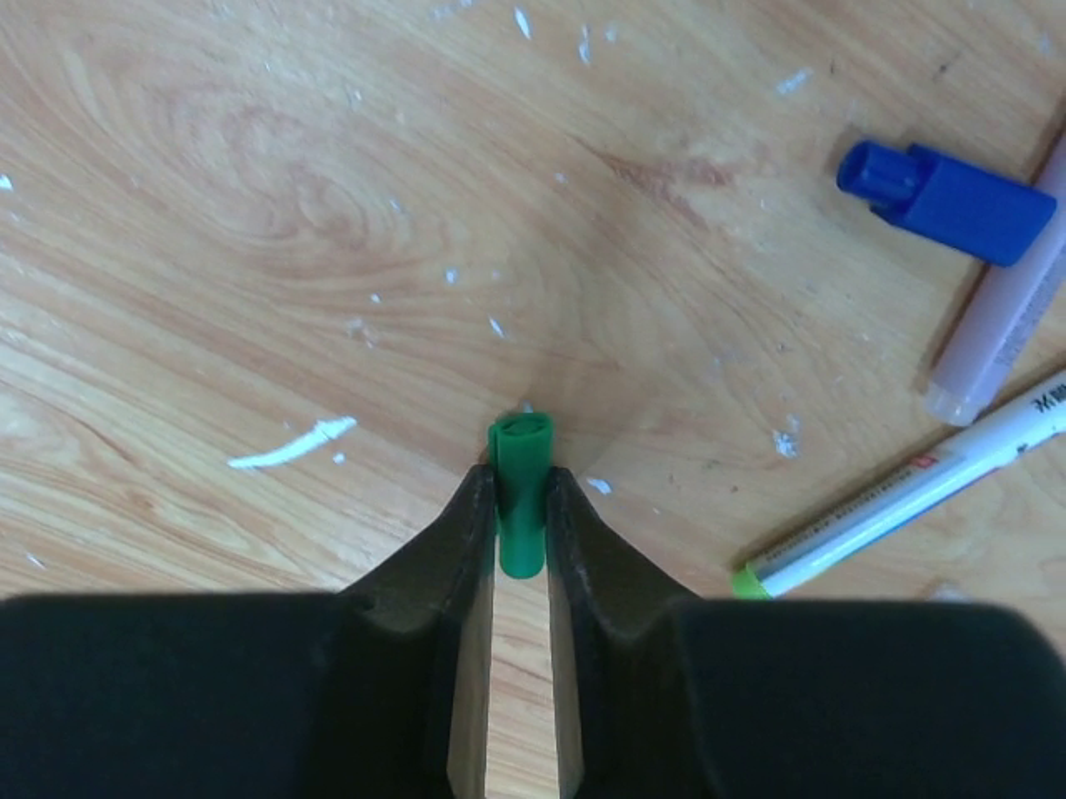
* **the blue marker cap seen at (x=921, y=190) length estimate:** 3.5cm
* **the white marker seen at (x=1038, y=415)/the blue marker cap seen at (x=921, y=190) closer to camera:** The blue marker cap
